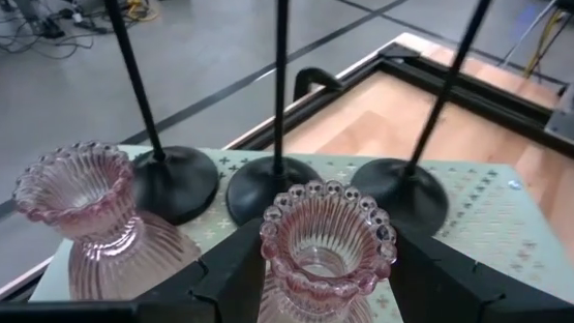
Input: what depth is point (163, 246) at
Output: approx. 161 millimeters
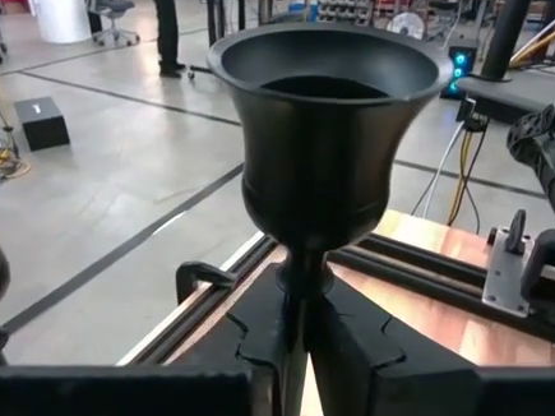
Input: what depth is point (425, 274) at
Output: approx. 554 millimeters
